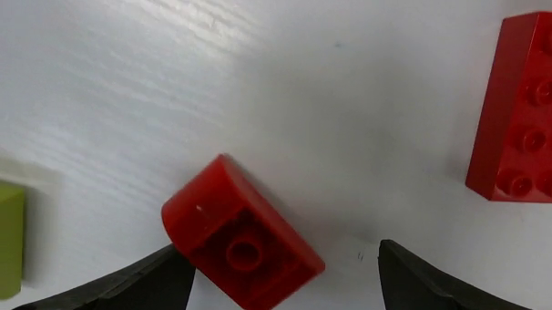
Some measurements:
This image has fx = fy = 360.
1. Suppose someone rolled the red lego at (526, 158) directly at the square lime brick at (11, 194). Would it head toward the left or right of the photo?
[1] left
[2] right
1
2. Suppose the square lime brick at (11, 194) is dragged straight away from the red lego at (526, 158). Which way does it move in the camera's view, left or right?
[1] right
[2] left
2
